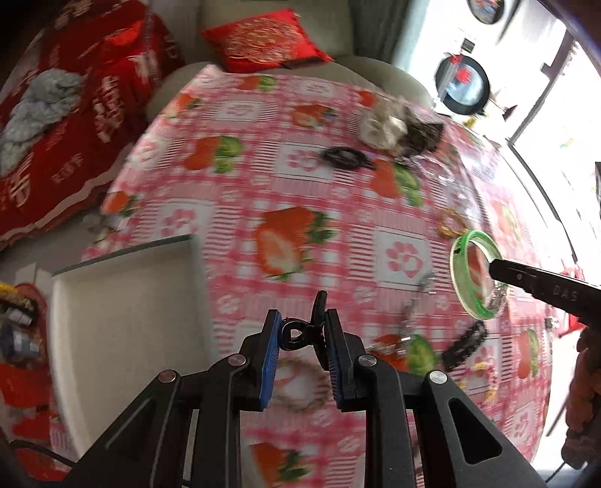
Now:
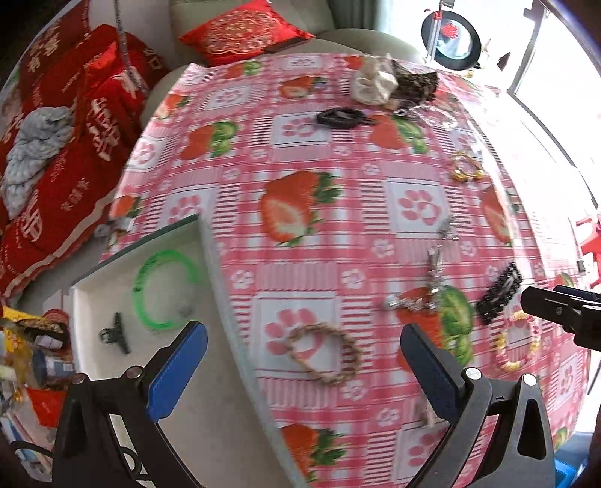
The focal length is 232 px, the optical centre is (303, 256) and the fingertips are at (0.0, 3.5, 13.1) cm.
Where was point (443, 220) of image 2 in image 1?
[423, 274]
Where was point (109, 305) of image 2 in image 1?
[91, 303]
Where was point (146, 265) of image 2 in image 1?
[134, 272]
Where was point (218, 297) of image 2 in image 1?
[202, 318]
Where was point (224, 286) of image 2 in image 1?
[210, 308]
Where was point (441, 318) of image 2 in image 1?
[407, 363]
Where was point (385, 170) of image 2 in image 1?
[378, 218]
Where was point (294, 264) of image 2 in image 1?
[279, 298]
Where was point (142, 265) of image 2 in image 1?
[129, 271]
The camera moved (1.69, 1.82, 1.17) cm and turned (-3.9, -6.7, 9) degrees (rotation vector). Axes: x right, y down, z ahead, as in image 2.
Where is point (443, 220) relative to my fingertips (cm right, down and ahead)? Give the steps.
In image 1: (423, 274)
Lens distortion: too large to triangulate
Depth by eye ≈ 20.8 cm
Right of the camera ≈ 14.6 cm
Down from the camera ≈ -3.8 cm
Offset = (right, down, depth) - fingertips = (14.6, -3.8, 20.8) - (0.0, 3.5, 13.1) = (14.6, -7.3, 7.7) cm
Is that point where the fingertips would close? no
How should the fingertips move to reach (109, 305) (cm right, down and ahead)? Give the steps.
In image 1: (91, 303)
Lens distortion: too large to triangulate
Depth by eye ≈ 19.4 cm
Right of the camera ≈ -22.3 cm
Down from the camera ≈ 5.6 cm
Offset = (right, down, depth) - fingertips = (-22.3, 5.6, 19.4) - (0.0, 3.5, 13.1) = (-22.3, 2.1, 6.3) cm
Is that point where the fingertips would close? no
